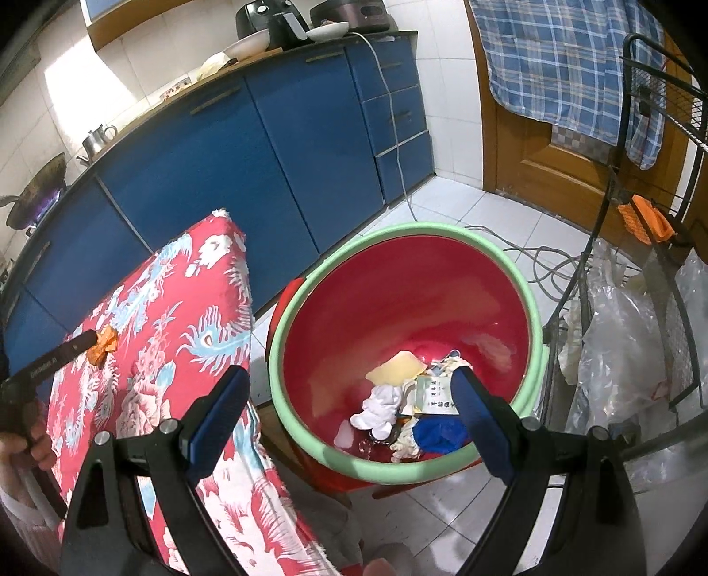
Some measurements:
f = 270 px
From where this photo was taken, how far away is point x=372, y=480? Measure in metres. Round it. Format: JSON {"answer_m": 0.15}
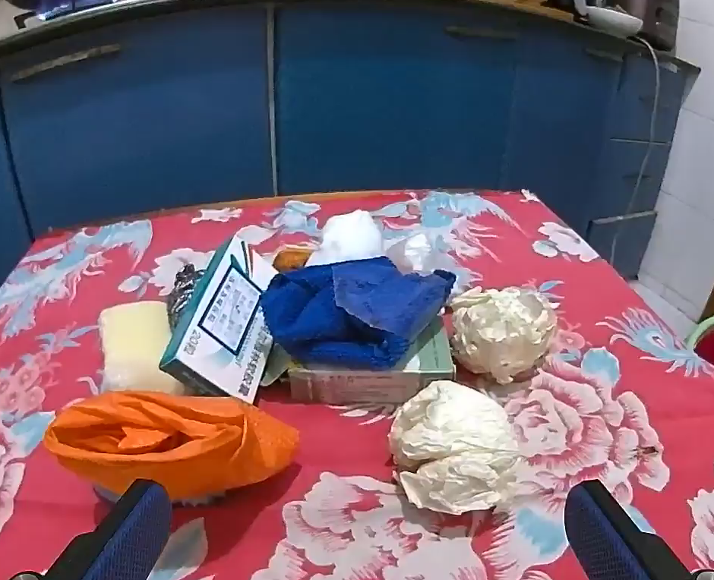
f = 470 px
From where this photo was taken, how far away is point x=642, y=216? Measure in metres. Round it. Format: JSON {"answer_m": 1.26}
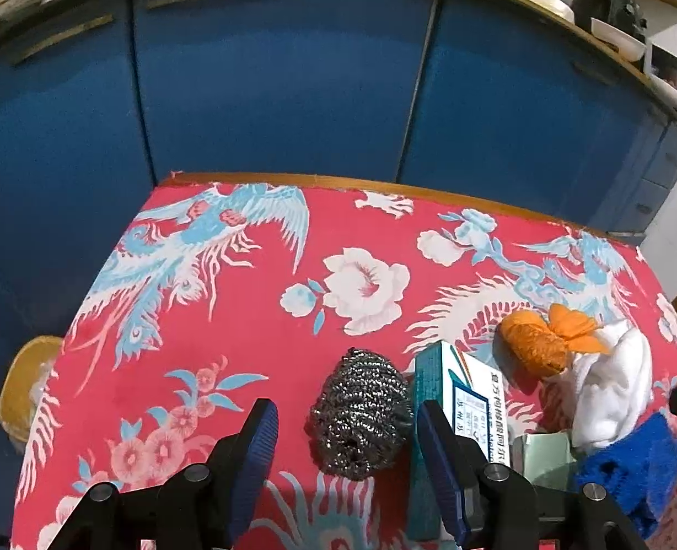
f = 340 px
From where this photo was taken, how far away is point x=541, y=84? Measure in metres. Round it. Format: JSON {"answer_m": 0.46}
